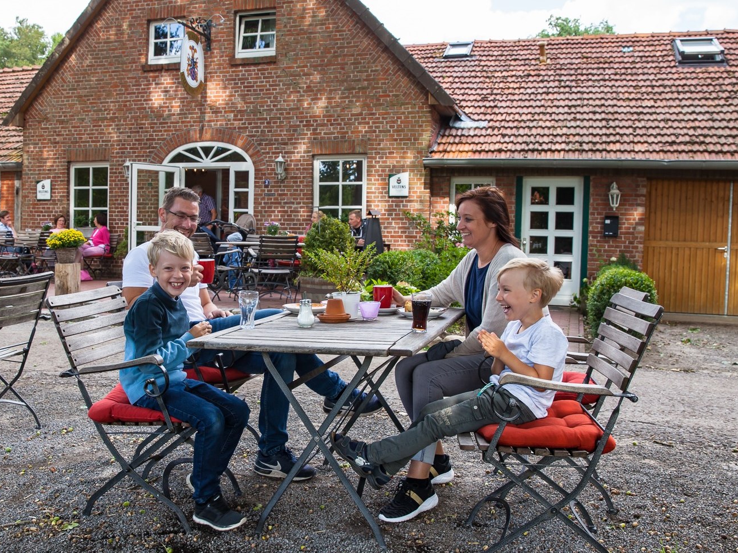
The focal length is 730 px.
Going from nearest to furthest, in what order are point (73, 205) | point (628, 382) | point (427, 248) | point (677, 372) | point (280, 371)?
1. point (628, 382)
2. point (280, 371)
3. point (677, 372)
4. point (427, 248)
5. point (73, 205)

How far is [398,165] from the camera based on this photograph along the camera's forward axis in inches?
493

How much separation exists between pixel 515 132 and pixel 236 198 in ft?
16.8

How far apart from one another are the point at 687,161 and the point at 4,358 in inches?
392

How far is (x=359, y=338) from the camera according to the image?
3.31m

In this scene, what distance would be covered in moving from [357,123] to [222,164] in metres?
2.69

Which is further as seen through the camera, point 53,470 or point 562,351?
point 53,470

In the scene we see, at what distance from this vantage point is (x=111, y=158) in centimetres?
1404

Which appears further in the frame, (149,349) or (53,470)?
(53,470)

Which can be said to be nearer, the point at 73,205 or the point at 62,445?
the point at 62,445

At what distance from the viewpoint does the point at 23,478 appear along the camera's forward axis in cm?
381

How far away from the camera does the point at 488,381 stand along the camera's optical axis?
3.57 m

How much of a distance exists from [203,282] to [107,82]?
11.0 metres

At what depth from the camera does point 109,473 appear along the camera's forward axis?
391 centimetres

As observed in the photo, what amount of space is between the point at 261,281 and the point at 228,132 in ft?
10.2

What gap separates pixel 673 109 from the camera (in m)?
12.5

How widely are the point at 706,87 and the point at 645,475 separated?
10893 mm

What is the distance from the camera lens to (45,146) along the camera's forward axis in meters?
14.5

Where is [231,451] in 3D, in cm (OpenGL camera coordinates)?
(-62, -79, -331)

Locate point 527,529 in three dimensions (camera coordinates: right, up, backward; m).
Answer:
(0.66, -1.06, -3.07)

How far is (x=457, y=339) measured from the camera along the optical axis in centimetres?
386

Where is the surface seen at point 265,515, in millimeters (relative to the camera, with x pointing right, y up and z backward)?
(-461, -1067, -3250)

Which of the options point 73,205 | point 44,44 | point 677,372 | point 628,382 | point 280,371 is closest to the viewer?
point 628,382
